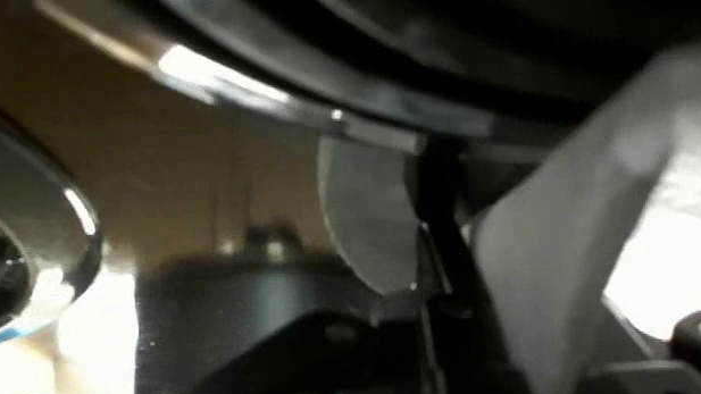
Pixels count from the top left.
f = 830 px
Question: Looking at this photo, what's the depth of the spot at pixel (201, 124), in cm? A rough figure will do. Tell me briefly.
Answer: That's 13 centimeters.

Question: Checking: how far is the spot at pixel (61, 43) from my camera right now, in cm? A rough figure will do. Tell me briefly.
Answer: Approximately 10 centimeters.

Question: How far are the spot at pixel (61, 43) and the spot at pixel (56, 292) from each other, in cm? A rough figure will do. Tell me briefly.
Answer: Estimated: 10 centimeters.

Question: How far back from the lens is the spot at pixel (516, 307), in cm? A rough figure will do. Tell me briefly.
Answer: Somewhere near 13 centimeters.

